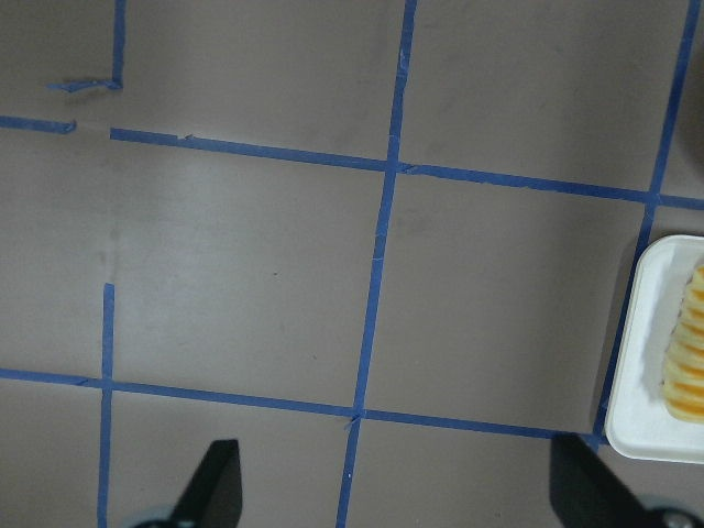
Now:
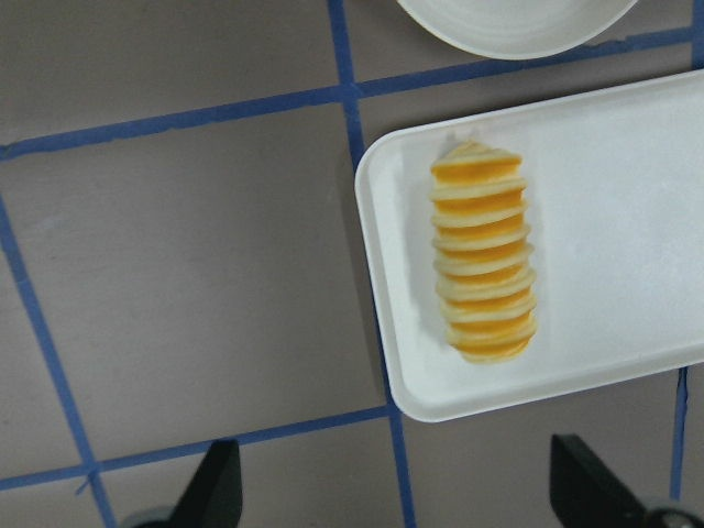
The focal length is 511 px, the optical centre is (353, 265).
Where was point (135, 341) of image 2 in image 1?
[433, 326]
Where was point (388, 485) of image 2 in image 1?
hidden
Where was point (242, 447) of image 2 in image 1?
[476, 432]
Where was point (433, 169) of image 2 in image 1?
[700, 269]
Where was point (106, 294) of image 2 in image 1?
[429, 286]
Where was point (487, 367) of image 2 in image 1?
[677, 428]
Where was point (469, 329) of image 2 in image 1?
[691, 390]
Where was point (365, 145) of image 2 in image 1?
[651, 238]
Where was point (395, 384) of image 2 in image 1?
[609, 419]
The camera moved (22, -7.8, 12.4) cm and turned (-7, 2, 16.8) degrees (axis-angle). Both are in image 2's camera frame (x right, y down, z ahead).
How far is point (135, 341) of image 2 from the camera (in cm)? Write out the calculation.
In image 1: (433, 326)
Lens distortion: small
Corrected for the turn = (433, 326) rotated by (7, -2, -16.8) degrees = (420, 241)
Disparity in x = 420 − 135 = 285 px
Pixels from centre = 420 − 353 = 67 px
Depth = (focal length × move right − pixels from centre × move ahead) ÷ disparity = (511 × 22 − 67 × 12.4) ÷ 285 = (11242 − 830.8) ÷ 285 = 10411.2 ÷ 285 = 36.5 cm
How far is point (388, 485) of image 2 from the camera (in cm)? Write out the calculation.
In image 1: hidden, so can't triangulate
Depth ≈ 42.5 cm
